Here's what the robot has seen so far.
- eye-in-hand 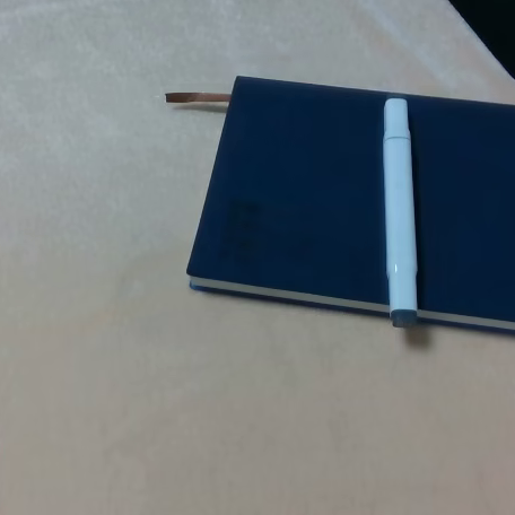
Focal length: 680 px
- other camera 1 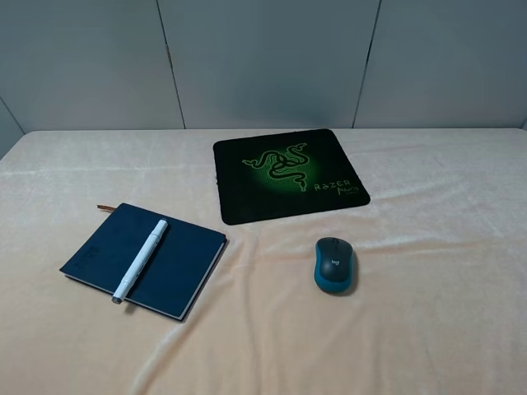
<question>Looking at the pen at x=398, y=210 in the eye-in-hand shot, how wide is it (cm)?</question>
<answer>About 1.6 cm.</answer>
